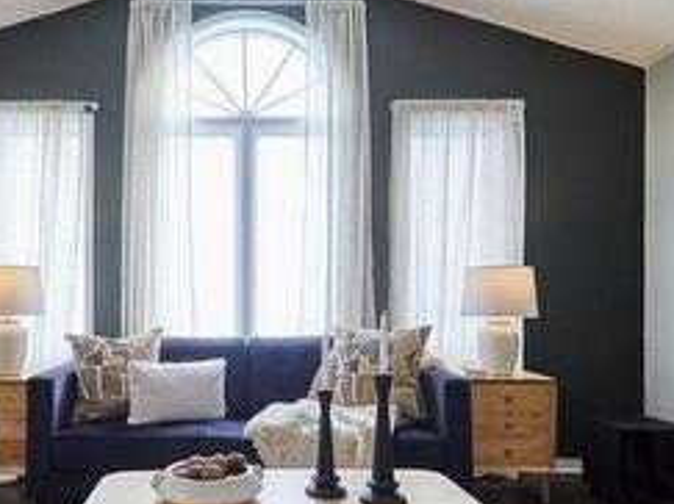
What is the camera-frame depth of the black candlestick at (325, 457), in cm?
227.9
